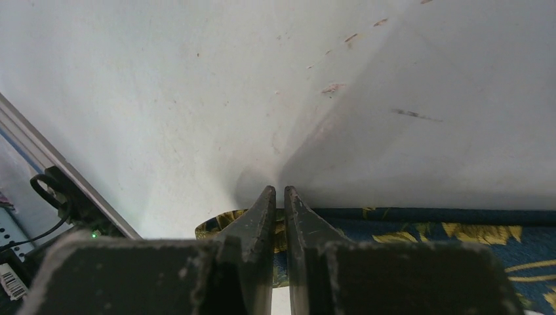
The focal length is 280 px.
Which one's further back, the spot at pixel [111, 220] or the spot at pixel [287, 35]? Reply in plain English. Between the spot at pixel [111, 220] and the spot at pixel [287, 35], the object deeper in the scene is the spot at pixel [111, 220].
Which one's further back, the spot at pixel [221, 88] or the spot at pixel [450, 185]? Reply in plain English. Between the spot at pixel [221, 88] and the spot at pixel [450, 185], the object deeper in the scene is the spot at pixel [221, 88].
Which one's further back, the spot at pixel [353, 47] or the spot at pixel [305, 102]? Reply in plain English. Between the spot at pixel [353, 47] and the spot at pixel [305, 102], the object deeper in the scene is the spot at pixel [305, 102].
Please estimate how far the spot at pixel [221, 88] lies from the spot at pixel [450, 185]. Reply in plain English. The straight-line distance between the spot at pixel [221, 88] and the spot at pixel [450, 185] is 11 cm.
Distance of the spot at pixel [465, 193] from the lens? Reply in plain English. The distance from the camera to the spot at pixel [465, 193] is 11 cm.
